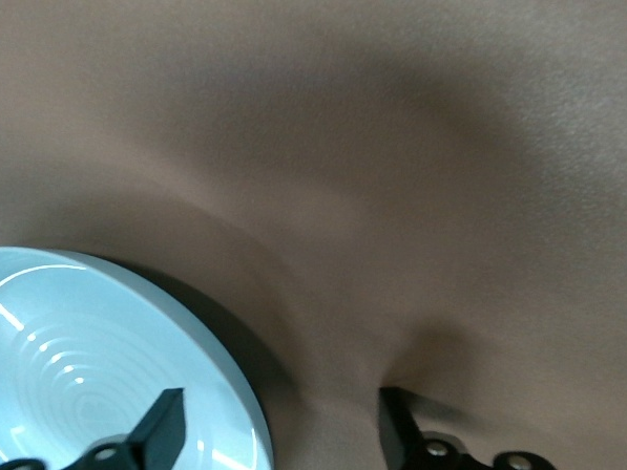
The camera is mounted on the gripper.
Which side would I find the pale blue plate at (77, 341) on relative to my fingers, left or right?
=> left
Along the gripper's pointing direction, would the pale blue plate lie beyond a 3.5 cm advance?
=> no
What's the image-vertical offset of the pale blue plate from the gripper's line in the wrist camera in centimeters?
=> 1.9 up
